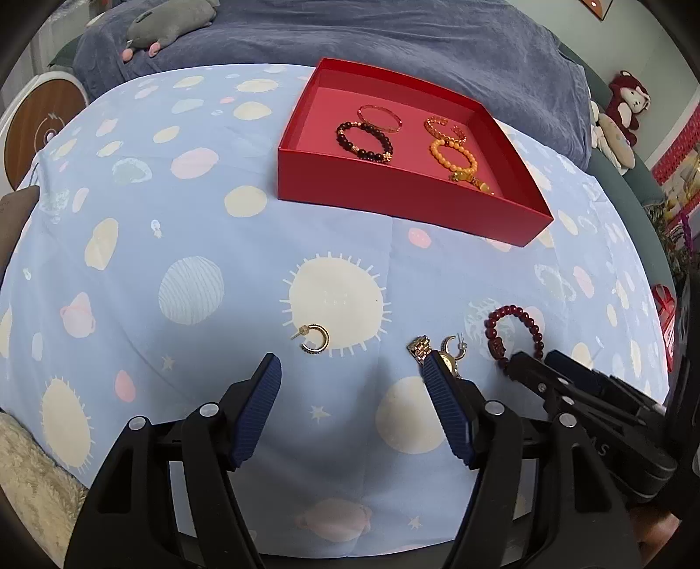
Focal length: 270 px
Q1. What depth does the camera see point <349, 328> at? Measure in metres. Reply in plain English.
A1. From the viewpoint of this photo, point <349, 328> is 0.161 metres away.

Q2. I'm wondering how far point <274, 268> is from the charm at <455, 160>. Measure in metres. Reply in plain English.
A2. Between the charm at <455, 160> and point <274, 268>, the distance is 0.243 metres.

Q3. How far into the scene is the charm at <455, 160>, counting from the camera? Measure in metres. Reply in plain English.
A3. The distance from the camera to the charm at <455, 160> is 0.275 metres.

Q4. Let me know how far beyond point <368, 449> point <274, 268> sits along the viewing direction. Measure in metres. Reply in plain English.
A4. Compared with point <368, 449>, point <274, 268> is farther from the lens by 0.038 metres.

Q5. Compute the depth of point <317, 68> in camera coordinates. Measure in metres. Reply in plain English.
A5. Relative to the camera, point <317, 68> sits at a depth of 0.235 metres.

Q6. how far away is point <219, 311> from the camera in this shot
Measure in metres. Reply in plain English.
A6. The z-distance from the camera to point <219, 311> is 0.148 metres.

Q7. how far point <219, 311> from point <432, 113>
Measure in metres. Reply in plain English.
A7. Taking depth into account, point <219, 311> and point <432, 113> are 0.377 metres apart.

